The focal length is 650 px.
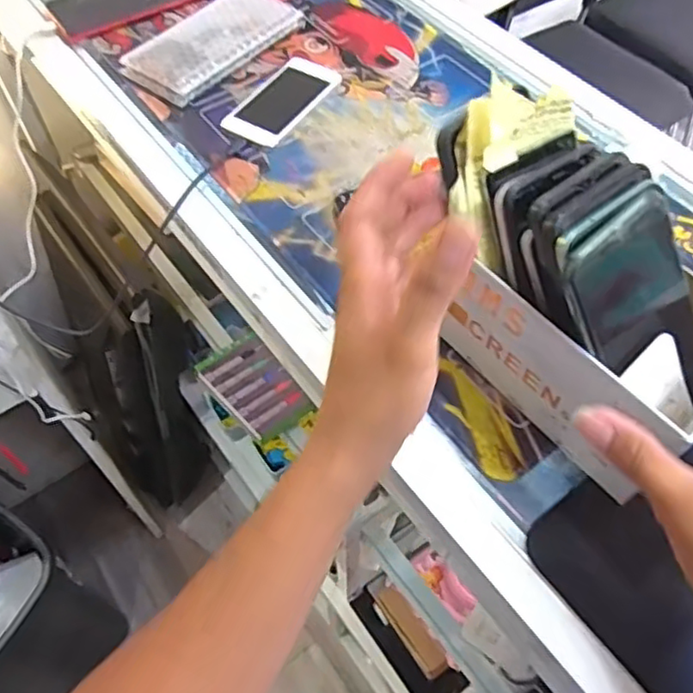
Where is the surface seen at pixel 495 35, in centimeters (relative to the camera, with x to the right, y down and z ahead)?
(16.5, -34.2, 72.5)

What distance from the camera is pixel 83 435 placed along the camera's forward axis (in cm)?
101.5

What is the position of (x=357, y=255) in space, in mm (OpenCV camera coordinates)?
(6, -47, 341)

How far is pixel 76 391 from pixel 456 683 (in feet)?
3.698

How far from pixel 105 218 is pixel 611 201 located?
1.139 m

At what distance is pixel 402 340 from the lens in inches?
11.99

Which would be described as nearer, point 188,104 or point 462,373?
point 462,373

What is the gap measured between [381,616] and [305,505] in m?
0.834

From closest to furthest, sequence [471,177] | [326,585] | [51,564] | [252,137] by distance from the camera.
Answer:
[471,177]
[252,137]
[51,564]
[326,585]

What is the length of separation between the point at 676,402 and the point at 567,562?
116 millimetres

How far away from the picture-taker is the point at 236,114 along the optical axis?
1.965ft

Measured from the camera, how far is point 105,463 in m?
1.196

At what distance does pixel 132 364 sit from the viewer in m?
1.063

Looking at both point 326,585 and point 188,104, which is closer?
point 188,104

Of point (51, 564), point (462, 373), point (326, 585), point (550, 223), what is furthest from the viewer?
point (326, 585)

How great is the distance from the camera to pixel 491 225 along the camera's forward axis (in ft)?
1.269

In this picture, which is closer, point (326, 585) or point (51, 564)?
point (51, 564)

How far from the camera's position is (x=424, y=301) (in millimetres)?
302

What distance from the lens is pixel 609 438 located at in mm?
319

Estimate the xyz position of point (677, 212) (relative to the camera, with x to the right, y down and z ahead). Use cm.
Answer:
(27.8, -11.2, 54.5)

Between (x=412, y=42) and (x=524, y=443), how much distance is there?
1.495ft

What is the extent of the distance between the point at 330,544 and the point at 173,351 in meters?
0.824

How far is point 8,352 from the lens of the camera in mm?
819
